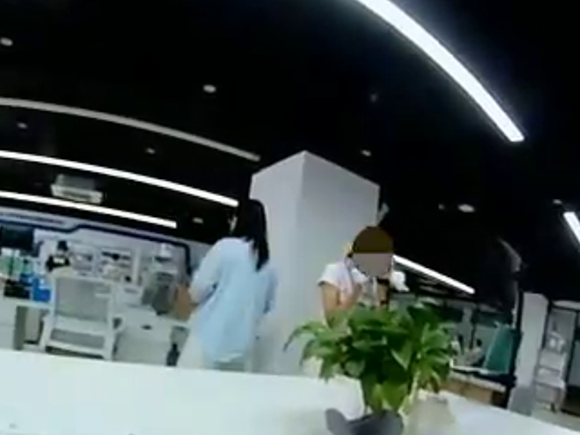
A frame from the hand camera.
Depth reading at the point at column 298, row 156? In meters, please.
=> ~3.23 metres
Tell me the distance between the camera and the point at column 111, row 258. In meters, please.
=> ~4.26 metres
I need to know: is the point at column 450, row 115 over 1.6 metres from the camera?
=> Yes
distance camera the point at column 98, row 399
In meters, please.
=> ~0.63 metres
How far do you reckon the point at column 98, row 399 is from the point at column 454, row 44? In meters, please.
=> ~2.16 metres
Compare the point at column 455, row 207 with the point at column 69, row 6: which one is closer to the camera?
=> The point at column 69, row 6
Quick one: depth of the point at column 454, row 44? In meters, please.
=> ~1.77 metres
